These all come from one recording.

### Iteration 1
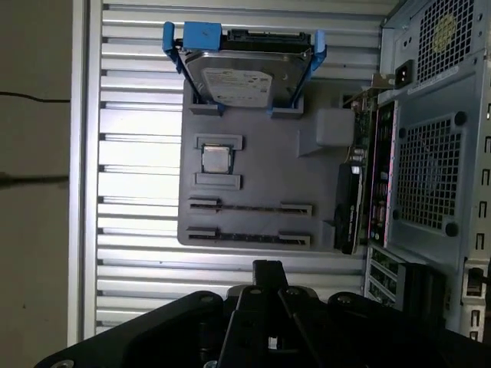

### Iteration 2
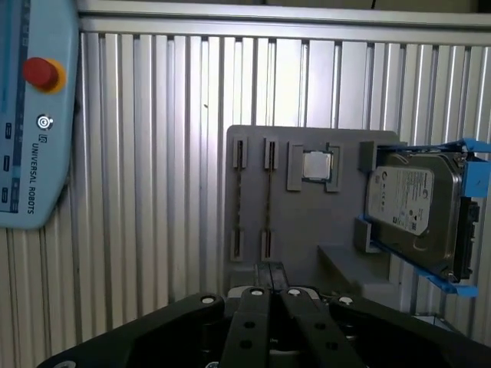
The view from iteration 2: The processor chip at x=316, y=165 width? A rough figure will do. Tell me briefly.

Probably around 31mm.

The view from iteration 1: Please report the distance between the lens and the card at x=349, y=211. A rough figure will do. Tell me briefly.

Estimated at 300mm.

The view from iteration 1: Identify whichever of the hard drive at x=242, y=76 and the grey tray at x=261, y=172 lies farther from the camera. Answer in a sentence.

The grey tray is more distant.

